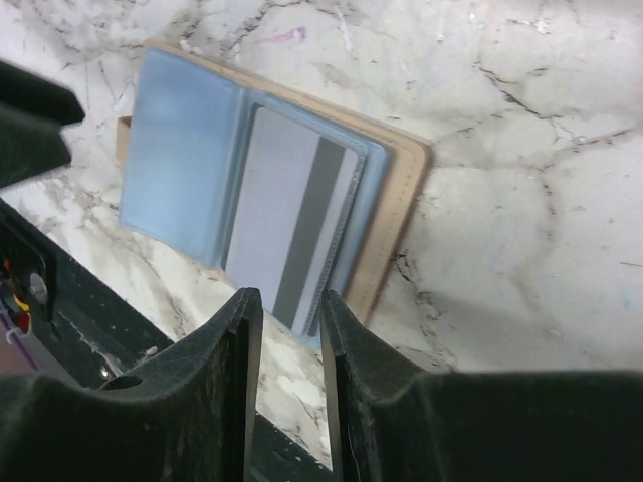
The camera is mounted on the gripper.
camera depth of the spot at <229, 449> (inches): 3.7
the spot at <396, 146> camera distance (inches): 6.2
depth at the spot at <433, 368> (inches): 6.8
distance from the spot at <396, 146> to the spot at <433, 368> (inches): 3.4
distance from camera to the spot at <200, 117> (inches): 7.7
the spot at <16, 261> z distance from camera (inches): 15.1
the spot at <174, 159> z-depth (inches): 8.2
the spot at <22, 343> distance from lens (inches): 17.5
